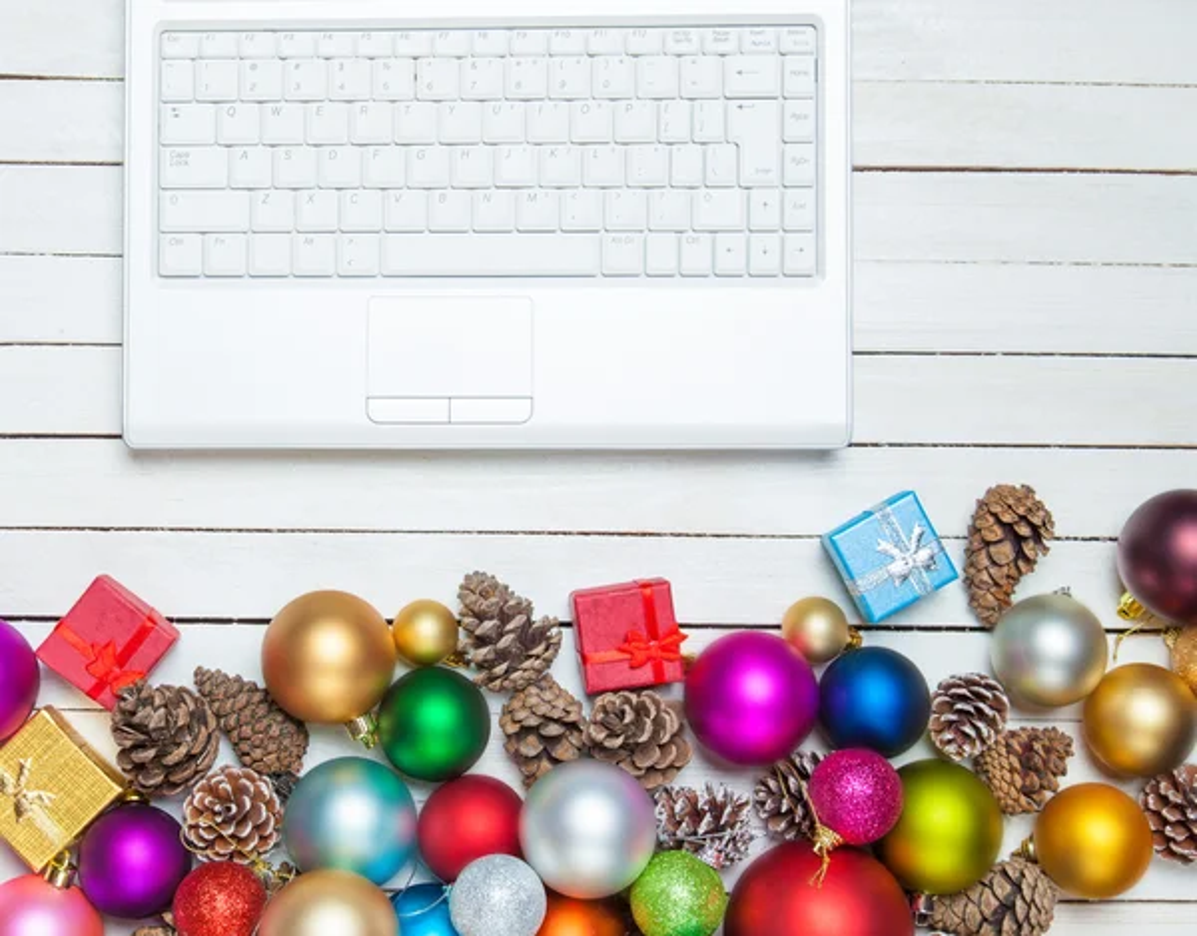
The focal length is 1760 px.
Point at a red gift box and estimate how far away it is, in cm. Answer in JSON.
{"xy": [106, 641], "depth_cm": 75.0}
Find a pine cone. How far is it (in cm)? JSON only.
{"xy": [1004, 547], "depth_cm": 75.6}
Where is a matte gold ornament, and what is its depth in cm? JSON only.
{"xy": [330, 661], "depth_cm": 72.5}
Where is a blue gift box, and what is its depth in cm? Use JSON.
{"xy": [890, 557], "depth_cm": 75.3}
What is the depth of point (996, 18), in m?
0.78
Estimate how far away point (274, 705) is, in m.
0.75
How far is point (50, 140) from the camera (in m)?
0.78
